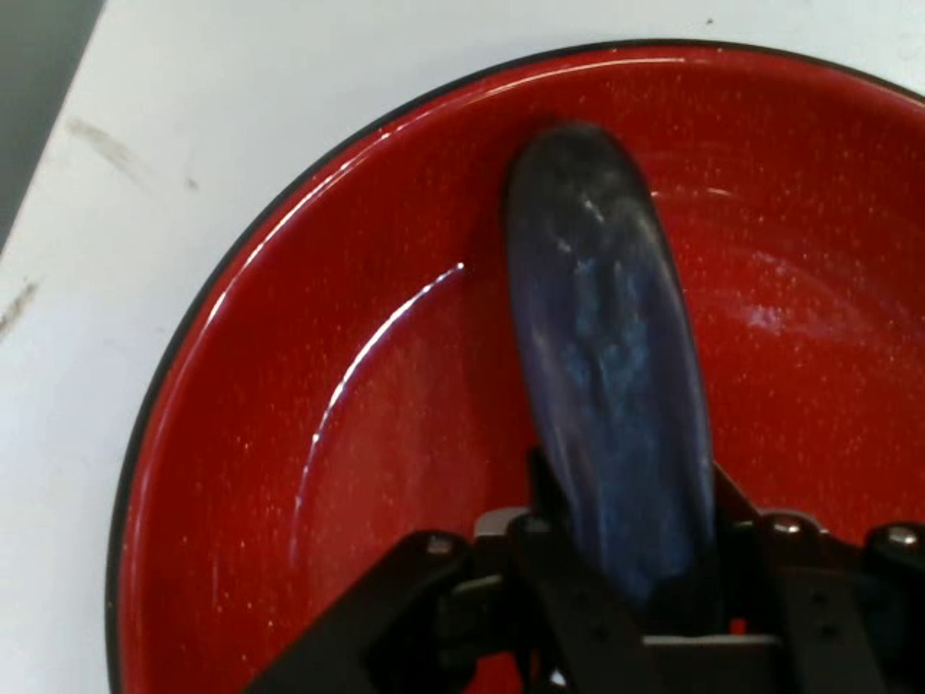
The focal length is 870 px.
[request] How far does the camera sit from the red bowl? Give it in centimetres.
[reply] approx. 22.7 centimeters
